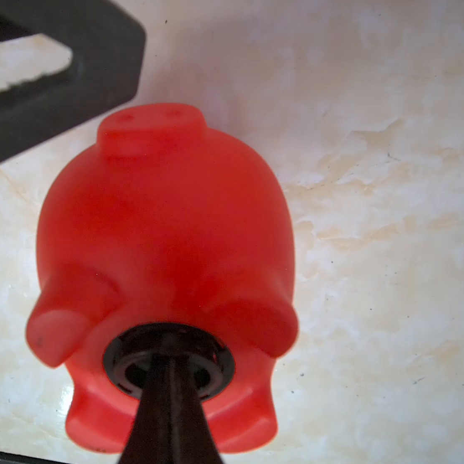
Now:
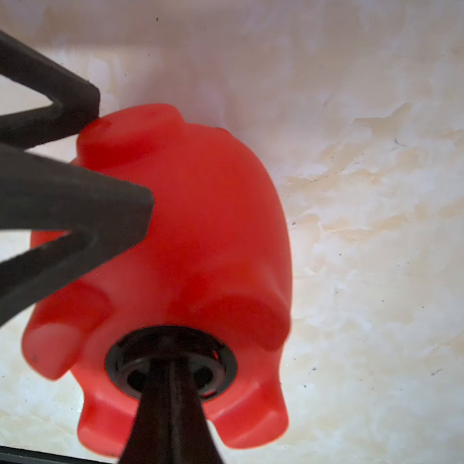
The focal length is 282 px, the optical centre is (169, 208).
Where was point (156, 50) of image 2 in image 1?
[164, 51]
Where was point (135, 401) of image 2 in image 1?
[131, 397]
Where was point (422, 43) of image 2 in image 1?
[417, 63]
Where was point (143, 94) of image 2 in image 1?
[148, 94]
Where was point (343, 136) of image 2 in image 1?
[339, 147]
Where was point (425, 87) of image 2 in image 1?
[417, 105]
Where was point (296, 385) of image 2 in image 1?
[284, 391]
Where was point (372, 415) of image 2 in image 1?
[357, 422]
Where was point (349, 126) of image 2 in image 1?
[345, 137]
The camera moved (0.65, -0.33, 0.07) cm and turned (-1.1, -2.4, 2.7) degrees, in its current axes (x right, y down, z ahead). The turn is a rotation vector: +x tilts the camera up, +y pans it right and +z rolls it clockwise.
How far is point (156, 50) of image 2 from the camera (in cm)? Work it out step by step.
Match in image 1: (164, 51)
Lens distortion: small, but non-square pixels can throw off triangulation
Depth ≈ 15.3 cm
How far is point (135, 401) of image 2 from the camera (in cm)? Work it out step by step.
Match in image 1: (131, 397)
Lens distortion: small, but non-square pixels can throw off triangulation
Depth ≈ 10.1 cm
